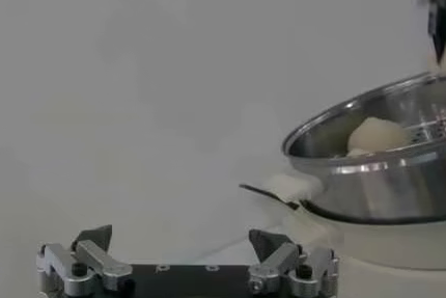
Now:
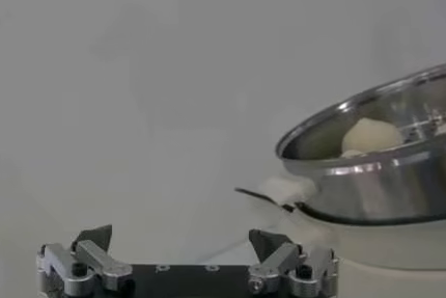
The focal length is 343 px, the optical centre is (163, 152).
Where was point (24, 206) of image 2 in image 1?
[30, 198]
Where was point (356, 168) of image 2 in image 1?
[362, 167]
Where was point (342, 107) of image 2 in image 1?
[350, 105]
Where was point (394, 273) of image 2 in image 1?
[398, 272]
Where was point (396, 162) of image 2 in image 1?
[403, 162]
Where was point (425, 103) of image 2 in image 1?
[434, 103]
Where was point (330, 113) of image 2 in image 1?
[337, 111]
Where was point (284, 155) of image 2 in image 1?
[290, 152]
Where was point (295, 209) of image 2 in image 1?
[299, 206]
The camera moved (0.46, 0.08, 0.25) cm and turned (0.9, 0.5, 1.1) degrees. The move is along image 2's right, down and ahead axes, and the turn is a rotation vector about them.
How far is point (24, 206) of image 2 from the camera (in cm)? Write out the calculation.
Match in image 1: (30, 198)
Lens distortion: small
Corrected for the turn = (30, 198) rotated by (-0.9, -0.5, -1.1) degrees = (27, 206)
Disparity in x = 27 − 24 = 3 px, too small to triangulate
Estimated depth ≈ 63.6 cm
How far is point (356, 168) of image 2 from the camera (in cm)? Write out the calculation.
Match in image 1: (362, 167)
Lens distortion: small
Corrected for the turn = (362, 167) rotated by (-0.9, -0.5, -1.1) degrees = (358, 169)
Disparity in x = 358 − 356 = 2 px, too small to triangulate
Estimated depth ≈ 33.1 cm
